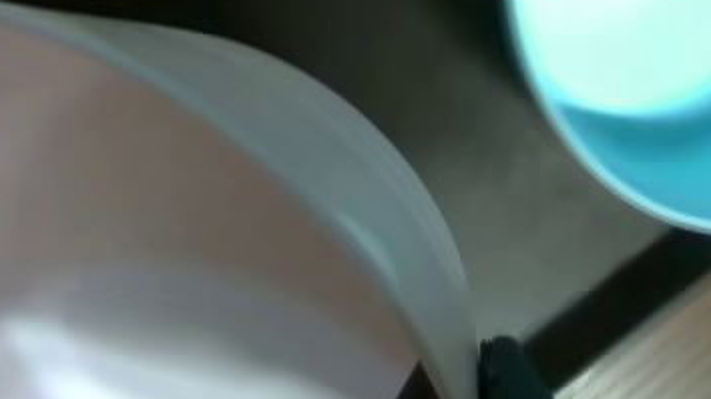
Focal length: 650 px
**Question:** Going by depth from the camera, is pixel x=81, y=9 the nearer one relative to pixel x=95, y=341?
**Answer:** no

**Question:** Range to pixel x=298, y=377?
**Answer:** roughly 138 millimeters

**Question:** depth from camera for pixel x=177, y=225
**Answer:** roughly 135 millimeters

